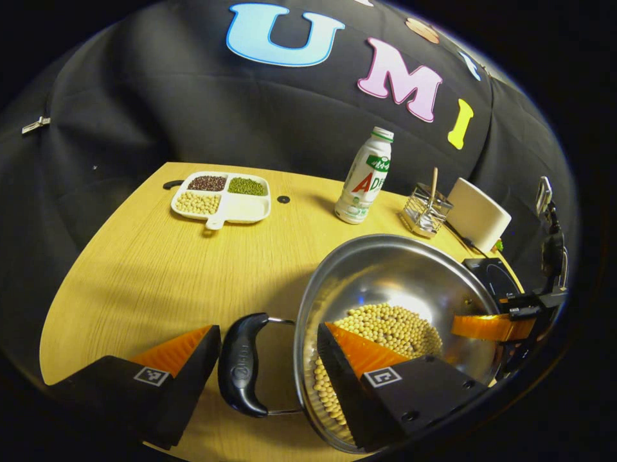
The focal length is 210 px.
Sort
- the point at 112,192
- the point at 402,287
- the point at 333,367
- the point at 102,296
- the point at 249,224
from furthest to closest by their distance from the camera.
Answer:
the point at 112,192 > the point at 249,224 > the point at 402,287 > the point at 102,296 > the point at 333,367

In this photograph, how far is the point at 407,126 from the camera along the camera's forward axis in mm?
584

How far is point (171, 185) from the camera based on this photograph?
312 millimetres

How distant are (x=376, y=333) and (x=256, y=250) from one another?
18.8 cm

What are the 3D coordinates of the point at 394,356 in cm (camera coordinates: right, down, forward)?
(5.5, 8.1, 9.1)

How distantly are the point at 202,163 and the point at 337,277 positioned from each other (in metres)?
0.44

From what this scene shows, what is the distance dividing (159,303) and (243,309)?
0.09 meters

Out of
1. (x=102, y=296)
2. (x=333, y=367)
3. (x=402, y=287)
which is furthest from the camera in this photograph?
(x=402, y=287)

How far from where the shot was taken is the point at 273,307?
196 mm

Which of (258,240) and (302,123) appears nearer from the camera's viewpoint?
(258,240)

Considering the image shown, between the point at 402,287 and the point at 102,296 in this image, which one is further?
the point at 402,287

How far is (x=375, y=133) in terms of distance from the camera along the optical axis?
29.5 cm

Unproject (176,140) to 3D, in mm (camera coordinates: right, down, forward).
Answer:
(-311, -262, 382)

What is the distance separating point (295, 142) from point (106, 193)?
565 mm

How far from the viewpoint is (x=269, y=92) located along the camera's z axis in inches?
15.69

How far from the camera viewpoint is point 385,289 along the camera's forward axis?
240 millimetres

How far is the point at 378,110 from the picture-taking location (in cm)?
52.0

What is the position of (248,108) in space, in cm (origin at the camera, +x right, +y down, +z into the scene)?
(-13.1, -34.9, 40.9)

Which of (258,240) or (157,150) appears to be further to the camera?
(157,150)

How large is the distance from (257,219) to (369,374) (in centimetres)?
25.2

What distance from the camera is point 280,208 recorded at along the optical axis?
359 mm

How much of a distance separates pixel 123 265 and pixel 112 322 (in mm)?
83

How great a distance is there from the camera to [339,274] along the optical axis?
0.20m
